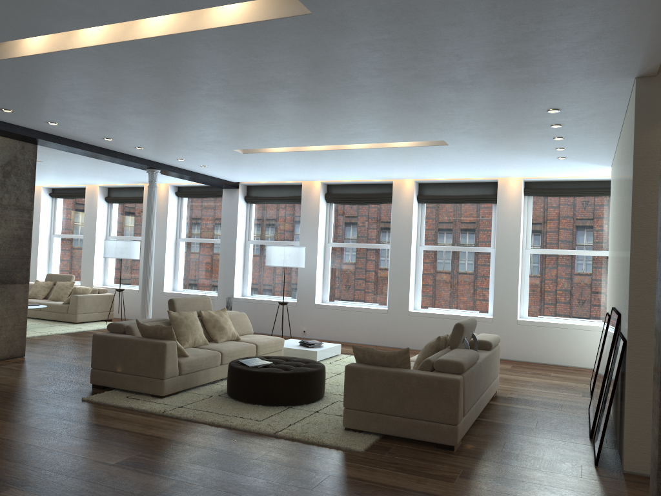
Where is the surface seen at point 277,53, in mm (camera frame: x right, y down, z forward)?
(-392, -1434, 4219)

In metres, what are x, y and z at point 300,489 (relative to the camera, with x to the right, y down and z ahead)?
(-0.19, 1.56, 3.70)

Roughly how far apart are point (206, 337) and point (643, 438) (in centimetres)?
495

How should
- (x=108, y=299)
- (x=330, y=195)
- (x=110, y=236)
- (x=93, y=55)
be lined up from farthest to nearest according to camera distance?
1. (x=110, y=236)
2. (x=108, y=299)
3. (x=330, y=195)
4. (x=93, y=55)

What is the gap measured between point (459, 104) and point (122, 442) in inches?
161

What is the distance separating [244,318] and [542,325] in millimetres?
4781

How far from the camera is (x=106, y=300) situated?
12086mm

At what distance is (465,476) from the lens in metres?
4.06

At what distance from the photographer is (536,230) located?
382 inches

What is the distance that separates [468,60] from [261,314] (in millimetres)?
8023

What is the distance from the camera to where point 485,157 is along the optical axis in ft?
25.5

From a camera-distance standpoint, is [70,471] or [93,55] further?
[93,55]

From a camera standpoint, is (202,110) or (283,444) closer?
(283,444)

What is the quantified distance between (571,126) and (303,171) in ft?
15.8

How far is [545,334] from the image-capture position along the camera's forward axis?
30.3 feet

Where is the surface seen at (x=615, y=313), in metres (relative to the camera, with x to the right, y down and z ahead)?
(2.76, 0.64, 5.55)

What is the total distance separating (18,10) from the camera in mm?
3671

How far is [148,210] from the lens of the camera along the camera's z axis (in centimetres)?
957

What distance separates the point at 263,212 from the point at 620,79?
8.28m

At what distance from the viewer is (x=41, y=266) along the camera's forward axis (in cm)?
1406

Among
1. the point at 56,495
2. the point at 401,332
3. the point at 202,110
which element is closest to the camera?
the point at 56,495

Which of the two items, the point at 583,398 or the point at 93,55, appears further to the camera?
the point at 583,398

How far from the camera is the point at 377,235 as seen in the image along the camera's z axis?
10844mm
